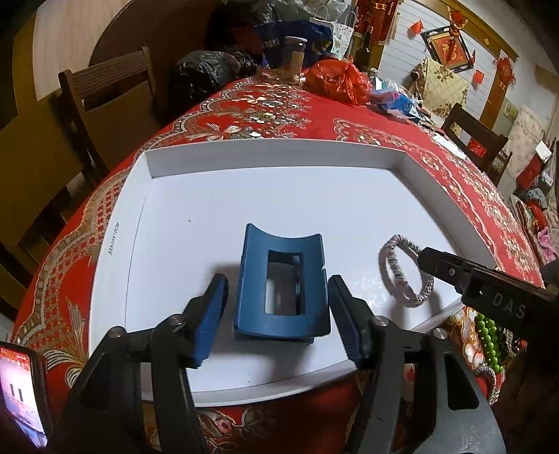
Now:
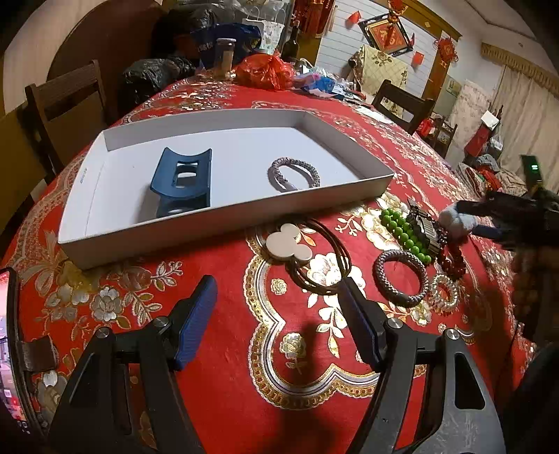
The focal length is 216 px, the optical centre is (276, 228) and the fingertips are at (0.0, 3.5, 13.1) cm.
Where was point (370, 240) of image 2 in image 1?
[465, 355]
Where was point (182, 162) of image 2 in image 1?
[276, 252]
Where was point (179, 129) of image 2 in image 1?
[255, 158]
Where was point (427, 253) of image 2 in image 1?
[501, 364]
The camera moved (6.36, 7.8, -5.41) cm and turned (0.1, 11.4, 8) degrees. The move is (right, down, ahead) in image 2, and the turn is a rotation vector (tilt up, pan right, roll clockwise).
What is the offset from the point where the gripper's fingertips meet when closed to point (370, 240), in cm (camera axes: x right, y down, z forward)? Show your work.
In image 1: (465, 355)
Lens distortion: too large to triangulate
Depth by eye ≈ 19.2 cm
Right of the camera ≈ 9.0 cm
Down from the camera ≈ 1.1 cm
From the fingertips = (right, down, depth) - fingertips = (9.0, 1.1, 19.2) - (0.0, 3.5, 13.1) = (9.0, -2.4, 6.1) cm
Between the fingers? no
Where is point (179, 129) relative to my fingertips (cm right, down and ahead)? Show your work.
In image 1: (255, 158)
Lens distortion: too large to triangulate
Depth by eye ≈ 26.9 cm
Right of the camera ≈ -14.1 cm
Down from the camera ≈ -14.6 cm
From the fingertips = (right, down, depth) - fingertips = (-14.1, -14.6, 26.9) - (0.0, 3.5, 13.1) = (-14.1, -18.1, 13.8) cm
Between the fingers? no
